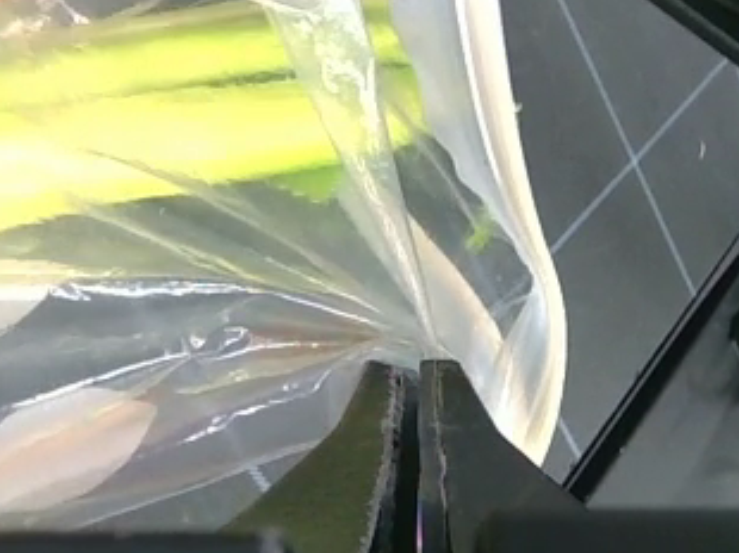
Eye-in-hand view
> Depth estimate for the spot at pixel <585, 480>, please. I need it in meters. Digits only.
0.354
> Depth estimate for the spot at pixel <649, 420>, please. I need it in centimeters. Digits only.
37.8
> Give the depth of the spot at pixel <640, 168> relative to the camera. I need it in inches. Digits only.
15.3
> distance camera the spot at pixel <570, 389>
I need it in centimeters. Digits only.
35.2
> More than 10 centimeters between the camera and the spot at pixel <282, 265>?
yes
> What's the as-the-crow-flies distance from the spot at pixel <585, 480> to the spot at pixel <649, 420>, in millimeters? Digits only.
45
